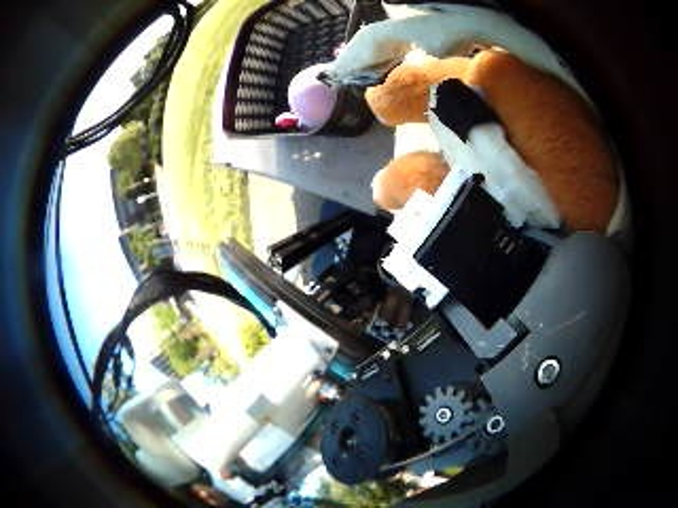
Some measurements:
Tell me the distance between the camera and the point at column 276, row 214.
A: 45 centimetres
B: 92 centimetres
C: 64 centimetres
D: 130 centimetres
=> D: 130 centimetres
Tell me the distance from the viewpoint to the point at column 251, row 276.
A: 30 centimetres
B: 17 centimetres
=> A: 30 centimetres
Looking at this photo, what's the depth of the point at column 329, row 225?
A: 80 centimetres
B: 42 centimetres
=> B: 42 centimetres
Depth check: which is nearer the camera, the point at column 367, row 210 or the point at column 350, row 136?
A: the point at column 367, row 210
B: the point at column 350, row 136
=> B: the point at column 350, row 136
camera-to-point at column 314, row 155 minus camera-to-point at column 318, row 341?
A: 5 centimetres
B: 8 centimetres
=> B: 8 centimetres
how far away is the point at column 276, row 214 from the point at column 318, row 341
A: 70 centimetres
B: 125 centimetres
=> B: 125 centimetres
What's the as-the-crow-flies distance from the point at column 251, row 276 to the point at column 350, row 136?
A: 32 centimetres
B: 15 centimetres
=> A: 32 centimetres
